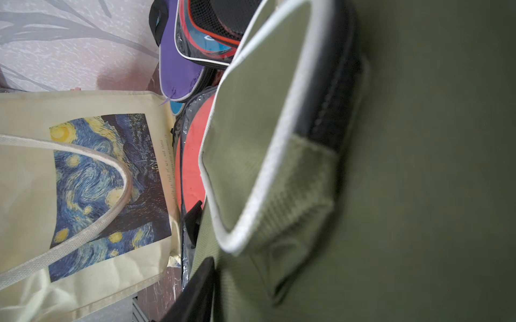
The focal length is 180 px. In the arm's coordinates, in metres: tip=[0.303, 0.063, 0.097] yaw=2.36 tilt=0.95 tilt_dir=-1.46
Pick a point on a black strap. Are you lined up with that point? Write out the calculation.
Black strap: at (158, 15)
Where the gripper would land if lowered straight down: (253, 264)
Gap right in the picture ≈ -0.258 m
Gap up in the picture ≈ 0.305 m
Picture right, in the arm's axes = (cos(yaw), sin(yaw)) = (cos(2.36), sin(2.36)) = (-0.710, 0.704)
Picture up, in the arm's axes = (-sin(yaw), cos(yaw)) = (-0.704, -0.710)
Move = gap right × picture right + gap up × picture up = -0.258 × (-0.710, 0.704) + 0.305 × (-0.704, -0.710) = (-0.032, -0.398) m
New position = tip + move = (0.303, 0.063) + (-0.032, -0.398) = (0.271, -0.335) m
Length of the move = √((-0.032)² + (-0.398)²) = 0.399 m
Lined up (within 0.02 m)? 0.399 ≥ 0.02, so no
